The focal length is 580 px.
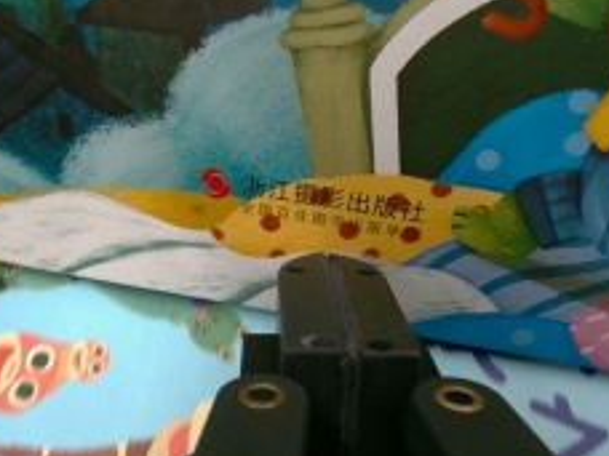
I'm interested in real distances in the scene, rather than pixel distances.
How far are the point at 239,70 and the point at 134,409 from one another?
0.266 feet

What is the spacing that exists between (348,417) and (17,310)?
0.372ft

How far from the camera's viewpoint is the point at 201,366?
0.447 feet

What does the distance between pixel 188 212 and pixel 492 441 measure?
9.9 cm

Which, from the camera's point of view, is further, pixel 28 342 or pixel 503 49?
pixel 28 342

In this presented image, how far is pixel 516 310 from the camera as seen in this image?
0.433 feet

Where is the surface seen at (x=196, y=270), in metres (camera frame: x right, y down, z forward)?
(-0.028, 0.011, 0.146)

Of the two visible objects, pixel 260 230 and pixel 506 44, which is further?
pixel 260 230

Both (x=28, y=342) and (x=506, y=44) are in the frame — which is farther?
(x=28, y=342)

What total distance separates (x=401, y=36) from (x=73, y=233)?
9.4 cm

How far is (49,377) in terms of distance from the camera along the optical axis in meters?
0.140

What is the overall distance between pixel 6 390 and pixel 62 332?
1.9 cm

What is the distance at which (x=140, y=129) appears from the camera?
0.133 meters

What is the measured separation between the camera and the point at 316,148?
5.03 inches

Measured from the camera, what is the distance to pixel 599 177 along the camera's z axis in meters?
0.120

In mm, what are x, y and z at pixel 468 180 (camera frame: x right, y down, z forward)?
(34, -10, 125)

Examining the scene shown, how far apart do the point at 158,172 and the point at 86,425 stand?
0.206 ft

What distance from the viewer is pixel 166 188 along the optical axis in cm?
14.0

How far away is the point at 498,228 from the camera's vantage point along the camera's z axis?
129mm

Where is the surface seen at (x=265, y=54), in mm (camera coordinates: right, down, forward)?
(-8, -35, 120)

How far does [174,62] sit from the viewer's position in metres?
0.124
